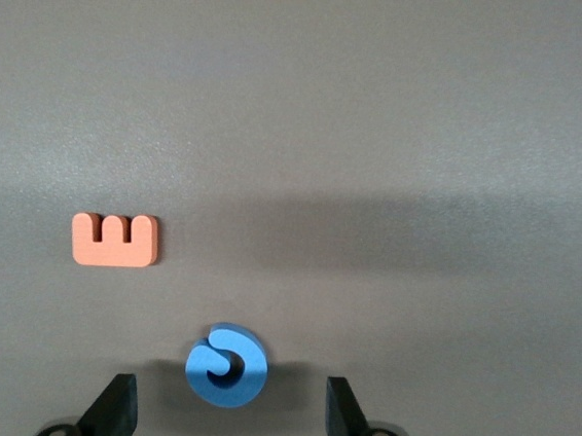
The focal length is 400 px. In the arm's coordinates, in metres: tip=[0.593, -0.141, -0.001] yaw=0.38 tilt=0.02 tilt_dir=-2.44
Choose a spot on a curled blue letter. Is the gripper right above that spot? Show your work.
Curled blue letter: pixel (224, 386)
Going straight down, the gripper lands at: (231, 401)
Error right in the picture ≈ -0.002 m
Error up in the picture ≈ 0.007 m
Picture right, in the arm's axes = (cos(yaw), sin(yaw)) = (cos(0.38), sin(0.38)) = (0.929, 0.371)
Picture up, in the arm's axes = (-sin(yaw), cos(yaw)) = (-0.371, 0.929)
Move = error right × picture right + error up × picture up = -0.002 × (0.929, 0.371) + 0.007 × (-0.371, 0.929) = (-0.004, 0.006) m
New position = tip + move = (0.593, -0.141) + (-0.004, 0.006) = (0.589, -0.135) m
Distance to move = √((-0.004)² + 0.006²) = 0.007 m
Lined up (within 0.02 m)? 0.007 < 0.02, so yes
